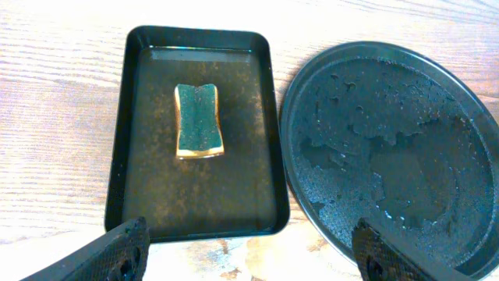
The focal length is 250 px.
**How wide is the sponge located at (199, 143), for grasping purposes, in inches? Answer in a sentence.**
Width-wise, the sponge located at (199, 143) comes in at 2 inches.

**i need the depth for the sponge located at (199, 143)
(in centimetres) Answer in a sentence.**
The estimated depth of the sponge located at (199, 143) from the camera is 30 centimetres.

